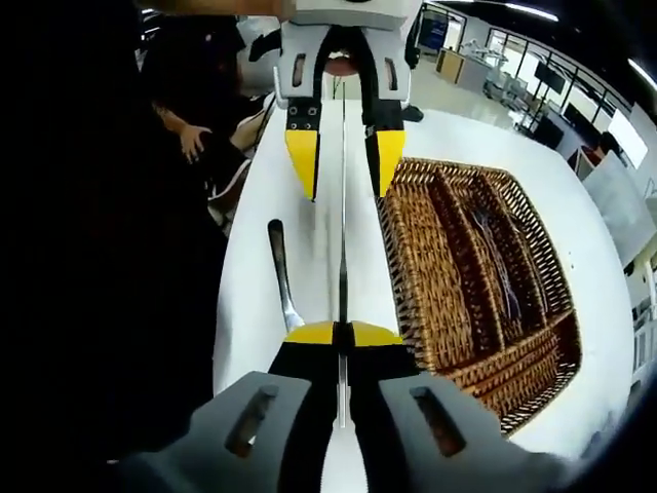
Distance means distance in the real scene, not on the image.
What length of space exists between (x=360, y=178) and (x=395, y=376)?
0.282 meters

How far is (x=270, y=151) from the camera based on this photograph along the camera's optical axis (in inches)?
13.52

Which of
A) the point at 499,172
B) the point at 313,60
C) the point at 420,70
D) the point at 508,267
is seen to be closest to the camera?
the point at 313,60

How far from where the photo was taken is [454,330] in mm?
187

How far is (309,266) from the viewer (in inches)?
9.06

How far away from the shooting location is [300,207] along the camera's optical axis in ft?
0.903

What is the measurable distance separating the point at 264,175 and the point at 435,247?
0.856 ft

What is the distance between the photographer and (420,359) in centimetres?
14.6

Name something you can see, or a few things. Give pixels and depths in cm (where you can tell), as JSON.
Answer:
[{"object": "knife", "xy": [343, 236]}, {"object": "spoon", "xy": [279, 266], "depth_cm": 22.7}]

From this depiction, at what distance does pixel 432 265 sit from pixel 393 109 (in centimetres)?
17.8

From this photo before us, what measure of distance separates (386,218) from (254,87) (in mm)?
952

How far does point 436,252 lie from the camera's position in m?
0.242

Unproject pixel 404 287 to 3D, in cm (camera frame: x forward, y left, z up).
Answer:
(19.1, -6.0, -5.5)

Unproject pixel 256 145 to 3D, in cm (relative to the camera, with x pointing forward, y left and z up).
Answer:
(76.1, 32.8, 32.5)

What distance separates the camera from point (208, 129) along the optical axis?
0.632 m

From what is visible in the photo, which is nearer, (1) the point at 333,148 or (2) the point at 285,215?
(2) the point at 285,215

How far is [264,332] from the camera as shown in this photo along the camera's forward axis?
0.608ft

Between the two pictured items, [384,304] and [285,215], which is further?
[285,215]
